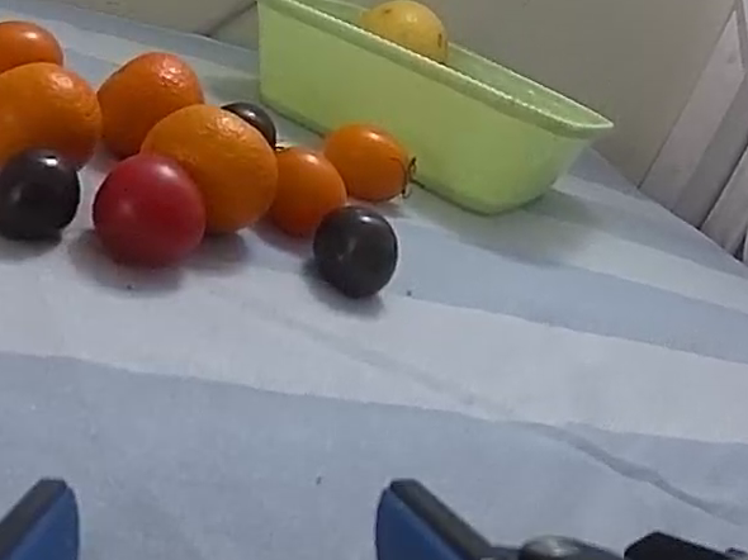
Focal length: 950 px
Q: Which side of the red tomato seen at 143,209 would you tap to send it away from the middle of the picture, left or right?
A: right
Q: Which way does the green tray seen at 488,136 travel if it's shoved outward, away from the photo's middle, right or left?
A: right
